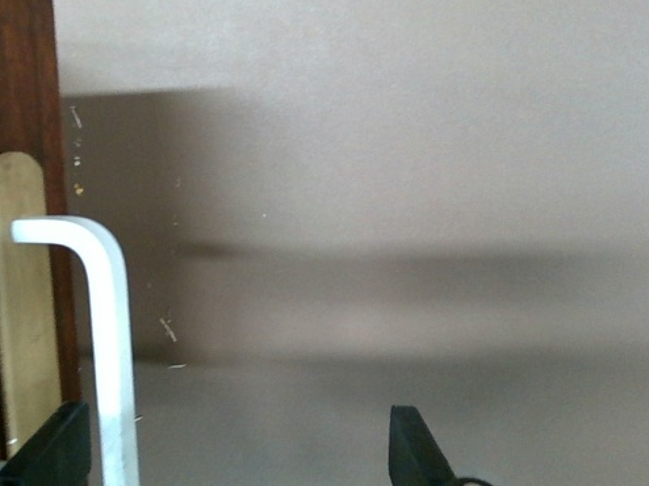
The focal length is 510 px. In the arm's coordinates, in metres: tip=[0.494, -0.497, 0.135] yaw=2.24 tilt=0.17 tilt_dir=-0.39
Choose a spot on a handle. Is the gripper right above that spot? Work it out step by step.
Handle: at (83, 237)
Where the gripper would land: (291, 286)
Offset right in the picture: about -0.043 m
Offset up in the picture: about 0.061 m
Picture right, in the arm's axes = (cos(yaw), sin(yaw)) = (cos(2.24), sin(2.24)) = (-0.620, 0.784)
Picture up, in the arm's axes = (-sin(yaw), cos(yaw)) = (-0.784, -0.620)
Move = offset right * picture right + offset up * picture up = -0.043 * (-0.620, 0.784) + 0.061 * (-0.784, -0.620) = (-0.021, -0.072) m
Goal = tip + move = (0.494, -0.497) + (-0.021, -0.072) = (0.473, -0.569) m
Length of the move = sqrt((-0.021)^2 + (-0.072)^2) = 0.075 m
Lined up (within 0.02 m)? 0.075 >= 0.02, so no
